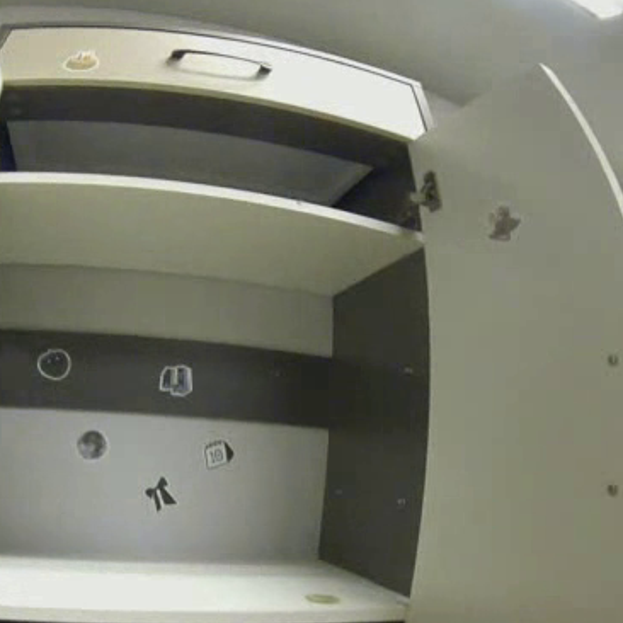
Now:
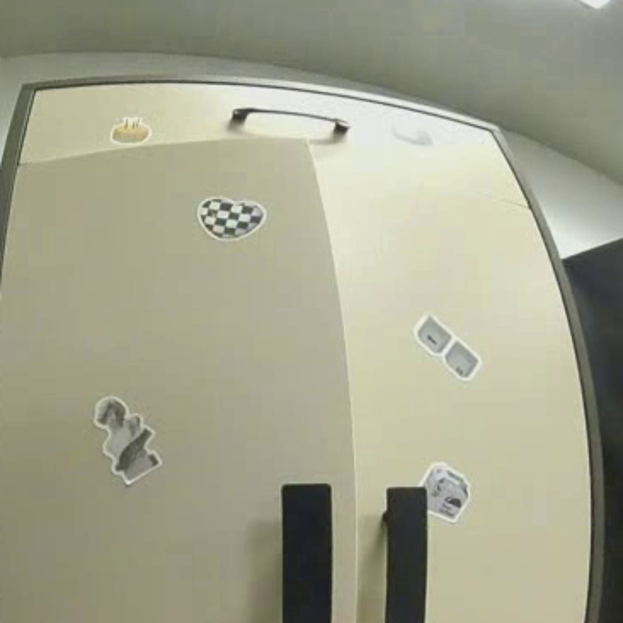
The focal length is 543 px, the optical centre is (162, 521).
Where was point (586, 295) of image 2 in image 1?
hidden
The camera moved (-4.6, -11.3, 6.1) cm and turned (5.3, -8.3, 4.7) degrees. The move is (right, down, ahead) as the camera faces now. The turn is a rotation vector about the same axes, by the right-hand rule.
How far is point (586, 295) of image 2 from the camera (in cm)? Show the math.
Same point in image 1: hidden, so can't triangulate
Depth ≈ 92.5 cm
